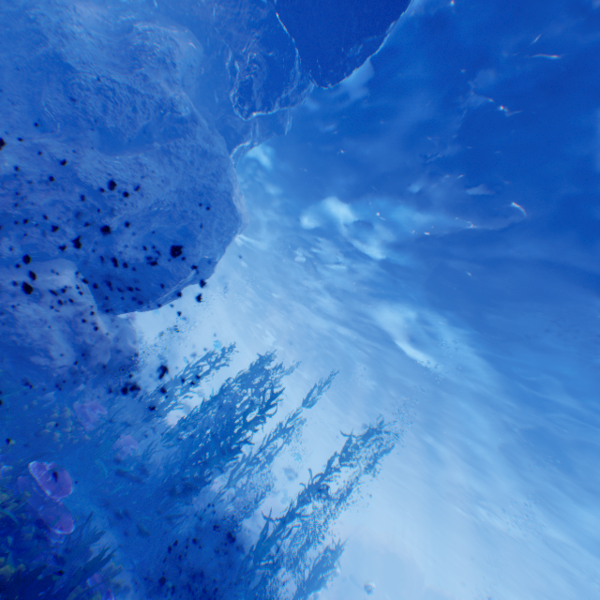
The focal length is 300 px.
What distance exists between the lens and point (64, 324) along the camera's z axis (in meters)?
8.25

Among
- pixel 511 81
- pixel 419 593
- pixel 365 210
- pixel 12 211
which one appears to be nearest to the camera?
pixel 511 81

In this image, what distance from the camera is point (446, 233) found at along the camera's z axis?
33.4 ft

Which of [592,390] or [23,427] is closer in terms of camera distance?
[23,427]

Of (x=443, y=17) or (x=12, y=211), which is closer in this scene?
(x=443, y=17)

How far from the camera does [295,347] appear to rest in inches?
1151

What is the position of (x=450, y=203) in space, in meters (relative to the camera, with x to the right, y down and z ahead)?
(4.74, -3.03, 9.45)

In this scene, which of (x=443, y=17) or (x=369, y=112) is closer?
(x=443, y=17)

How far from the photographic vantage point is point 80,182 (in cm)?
834

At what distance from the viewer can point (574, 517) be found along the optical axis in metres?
14.3

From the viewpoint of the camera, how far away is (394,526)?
1876 inches

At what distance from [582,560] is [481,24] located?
24531mm

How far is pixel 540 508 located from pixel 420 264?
15.3 m

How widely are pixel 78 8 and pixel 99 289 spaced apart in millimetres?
8448

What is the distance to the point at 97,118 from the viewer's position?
28.2 feet

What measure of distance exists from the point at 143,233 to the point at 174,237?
1.12 meters

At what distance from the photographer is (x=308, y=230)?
624 inches

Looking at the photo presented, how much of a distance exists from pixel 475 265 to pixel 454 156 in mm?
3674

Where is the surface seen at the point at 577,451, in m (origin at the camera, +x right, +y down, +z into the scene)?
(10.87, 5.92, 11.73)

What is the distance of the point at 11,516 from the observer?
5.10 metres

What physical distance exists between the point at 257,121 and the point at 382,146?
15.8ft

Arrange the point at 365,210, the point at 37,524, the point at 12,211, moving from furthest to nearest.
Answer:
the point at 365,210 → the point at 12,211 → the point at 37,524

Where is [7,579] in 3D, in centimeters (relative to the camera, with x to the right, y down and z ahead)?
(-373, 357, 382)
